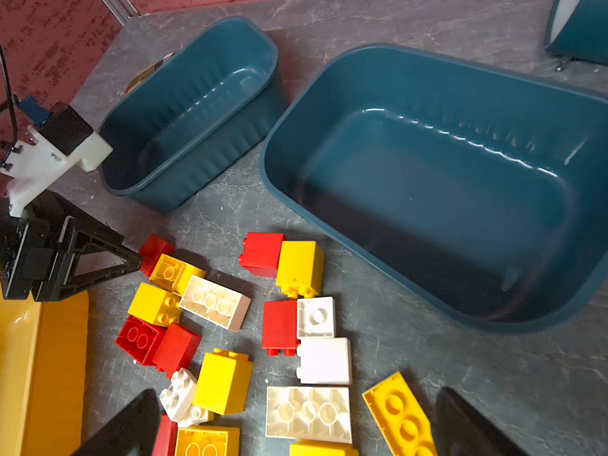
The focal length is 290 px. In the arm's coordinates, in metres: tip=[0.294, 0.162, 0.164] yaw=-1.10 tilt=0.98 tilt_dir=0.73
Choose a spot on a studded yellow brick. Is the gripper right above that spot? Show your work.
Studded yellow brick: at (155, 305)
Spot straight below the gripper: (358, 401)
Offset right in the picture ≈ -0.185 m
Offset up in the picture ≈ 0.080 m
Picture right, in the arm's axes = (cos(yaw), sin(yaw)) = (cos(-1.10), sin(-1.10)) = (0.454, -0.891)
Picture up, in the arm's axes = (-sin(yaw), cos(yaw)) = (0.891, 0.454)
Move = offset right · picture right + offset up · picture up = -0.185 · (0.454, -0.891) + 0.080 · (0.891, 0.454) = (-0.013, 0.201) m
Target = tip + move = (0.294, 0.162) + (-0.013, 0.201) = (0.281, 0.363) m
Distance to move = √((-0.013)² + 0.201²) = 0.201 m
Lined up (within 0.02 m)? 0.201 ≥ 0.02, so no
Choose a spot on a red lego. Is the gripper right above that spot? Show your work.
Red lego: at (260, 245)
Spot straight below the gripper: (358, 401)
Offset right in the picture ≈ -0.072 m
Offset up in the picture ≈ 0.122 m
Picture right, in the arm's axes = (cos(yaw), sin(yaw)) = (cos(-1.10), sin(-1.10)) = (0.454, -0.891)
Picture up, in the arm's axes = (-sin(yaw), cos(yaw)) = (0.891, 0.454)
Move = offset right · picture right + offset up · picture up = -0.072 · (0.454, -0.891) + 0.122 · (0.891, 0.454) = (0.076, 0.120) m
Target = tip + move = (0.294, 0.162) + (0.076, 0.120) = (0.370, 0.282) m
Distance to move = √(0.076² + 0.120²) = 0.142 m
Lined up (within 0.02 m)? 0.142 ≥ 0.02, so no
